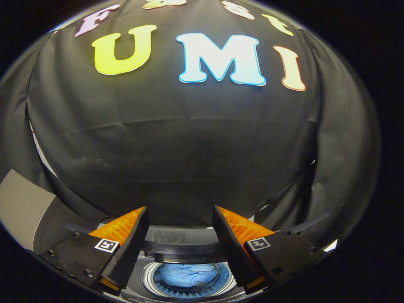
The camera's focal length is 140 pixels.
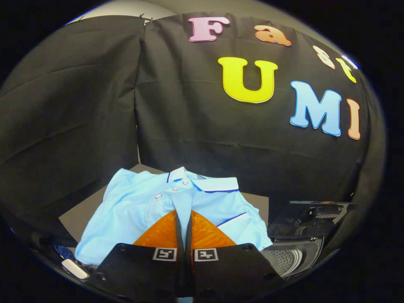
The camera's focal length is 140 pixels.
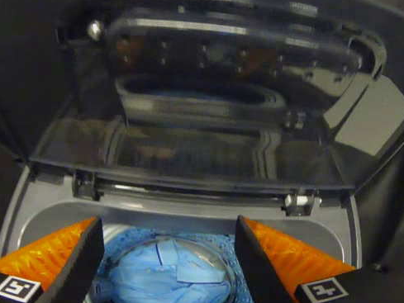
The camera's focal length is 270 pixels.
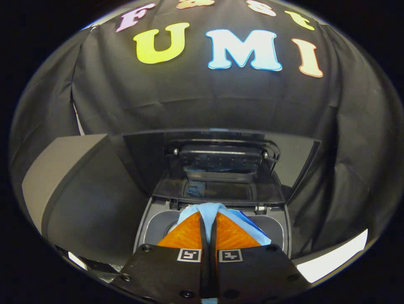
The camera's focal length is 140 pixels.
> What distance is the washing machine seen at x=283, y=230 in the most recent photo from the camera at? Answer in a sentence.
In camera coordinates, the washing machine seen at x=283, y=230 in the most recent photo has a depth of 24.1 centimeters.
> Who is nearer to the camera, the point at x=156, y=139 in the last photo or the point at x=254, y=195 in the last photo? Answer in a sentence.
Of the two, the point at x=156, y=139 in the last photo and the point at x=254, y=195 in the last photo, the one nearest the camera is the point at x=156, y=139 in the last photo.
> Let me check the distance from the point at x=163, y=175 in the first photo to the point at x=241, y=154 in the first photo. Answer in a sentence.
The point at x=163, y=175 in the first photo and the point at x=241, y=154 in the first photo are 41.9 centimeters apart.
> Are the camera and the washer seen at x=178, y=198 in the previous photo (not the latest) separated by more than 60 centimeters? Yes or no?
no
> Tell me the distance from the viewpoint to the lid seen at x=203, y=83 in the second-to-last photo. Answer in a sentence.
The camera sees the lid seen at x=203, y=83 in the second-to-last photo at a depth of 15.1 centimeters.
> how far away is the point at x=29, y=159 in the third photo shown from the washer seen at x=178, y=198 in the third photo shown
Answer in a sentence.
Between the washer seen at x=178, y=198 in the third photo shown and the point at x=29, y=159 in the third photo shown, the distance is 16.8 centimeters.
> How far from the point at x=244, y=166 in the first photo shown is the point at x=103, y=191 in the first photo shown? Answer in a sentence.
A string stretched from the point at x=103, y=191 in the first photo shown to the point at x=244, y=166 in the first photo shown would measure 85.0 centimeters.
